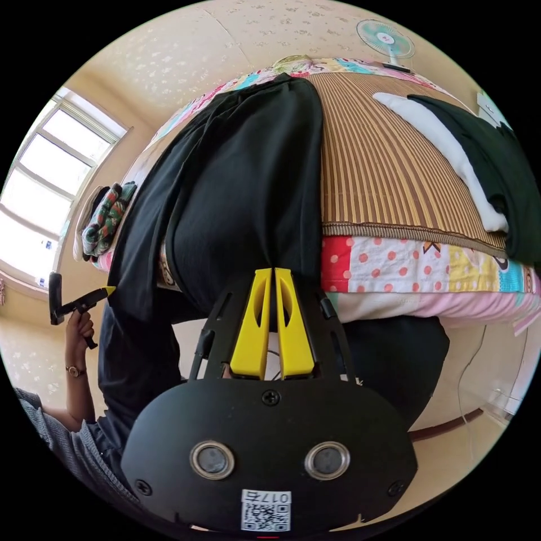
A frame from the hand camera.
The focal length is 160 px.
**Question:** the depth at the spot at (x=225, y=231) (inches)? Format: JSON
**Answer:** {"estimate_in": 7}

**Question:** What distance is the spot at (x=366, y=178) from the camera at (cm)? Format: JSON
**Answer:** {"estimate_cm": 14}

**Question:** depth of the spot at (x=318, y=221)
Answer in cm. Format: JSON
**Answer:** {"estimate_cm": 15}

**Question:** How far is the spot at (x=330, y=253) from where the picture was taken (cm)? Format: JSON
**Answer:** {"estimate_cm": 15}

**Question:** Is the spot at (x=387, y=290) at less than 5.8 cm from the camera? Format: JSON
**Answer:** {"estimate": false}

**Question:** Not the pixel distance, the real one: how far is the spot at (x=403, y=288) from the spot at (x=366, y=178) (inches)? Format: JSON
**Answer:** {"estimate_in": 5}

